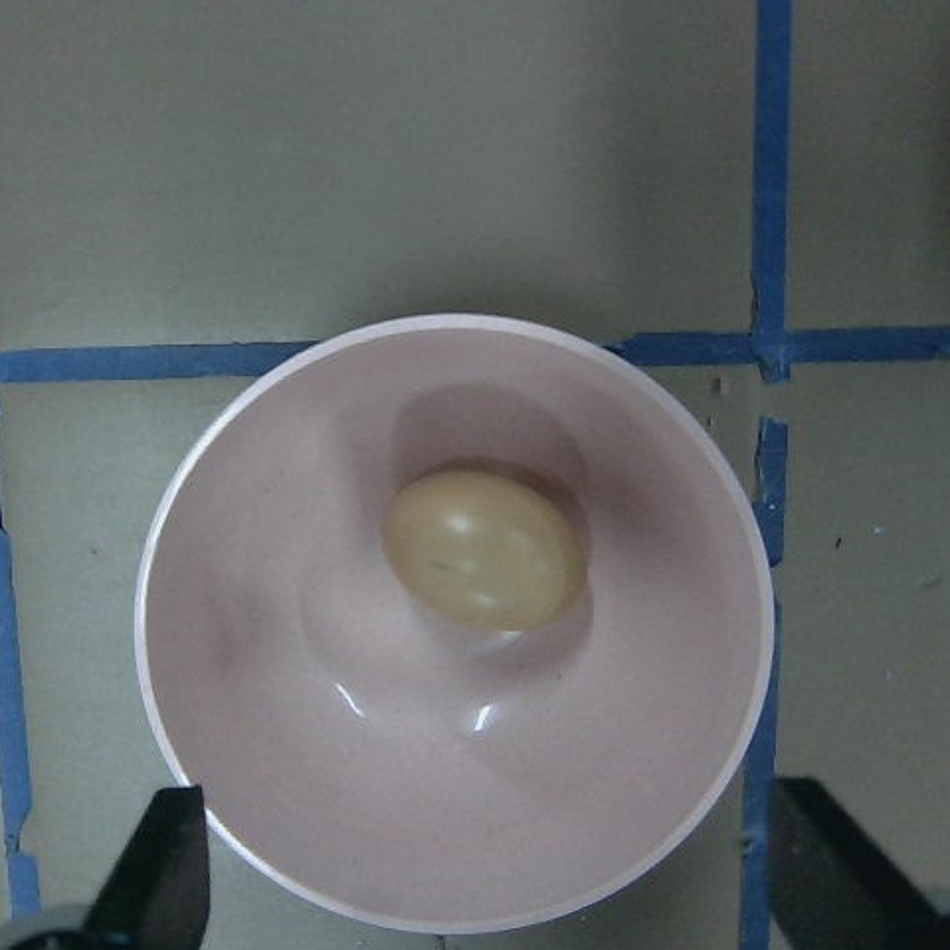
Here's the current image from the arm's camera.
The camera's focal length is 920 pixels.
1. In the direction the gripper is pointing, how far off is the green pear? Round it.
Green pear not found.
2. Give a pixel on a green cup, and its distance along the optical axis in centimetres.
Green cup not visible.
